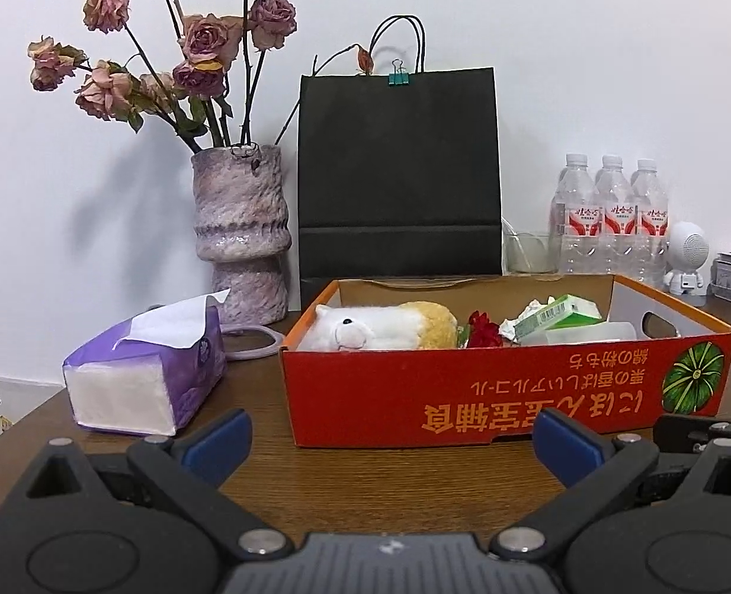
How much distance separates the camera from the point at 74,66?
0.441m

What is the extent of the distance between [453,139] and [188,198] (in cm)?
42.3

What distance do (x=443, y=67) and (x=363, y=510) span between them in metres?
0.601

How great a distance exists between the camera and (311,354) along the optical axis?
265mm

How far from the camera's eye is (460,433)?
0.893 feet

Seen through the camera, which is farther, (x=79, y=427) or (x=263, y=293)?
(x=263, y=293)

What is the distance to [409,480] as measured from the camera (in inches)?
9.68

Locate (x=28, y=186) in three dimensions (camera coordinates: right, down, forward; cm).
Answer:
(-68.4, -22.3, 68.0)

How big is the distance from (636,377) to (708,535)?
0.243 metres

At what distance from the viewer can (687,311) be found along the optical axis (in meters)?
0.308

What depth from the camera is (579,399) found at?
0.851 feet

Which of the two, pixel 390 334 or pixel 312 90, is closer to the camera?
pixel 390 334

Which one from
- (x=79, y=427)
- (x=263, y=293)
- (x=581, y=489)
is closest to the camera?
(x=581, y=489)

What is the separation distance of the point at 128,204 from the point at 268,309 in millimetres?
342

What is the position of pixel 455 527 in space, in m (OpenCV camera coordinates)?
(0.044, 0.118, 0.201)

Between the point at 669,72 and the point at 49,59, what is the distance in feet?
3.086

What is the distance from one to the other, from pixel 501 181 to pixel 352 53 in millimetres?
293

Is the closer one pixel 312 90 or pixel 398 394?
pixel 398 394

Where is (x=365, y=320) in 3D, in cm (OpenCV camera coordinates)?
(0.0, 1.7, 32.6)

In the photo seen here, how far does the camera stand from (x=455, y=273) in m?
0.543

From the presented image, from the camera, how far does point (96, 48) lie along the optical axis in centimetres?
61.4

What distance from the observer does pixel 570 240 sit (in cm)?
58.3

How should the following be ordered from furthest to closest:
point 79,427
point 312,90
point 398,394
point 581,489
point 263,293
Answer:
point 263,293
point 312,90
point 79,427
point 398,394
point 581,489
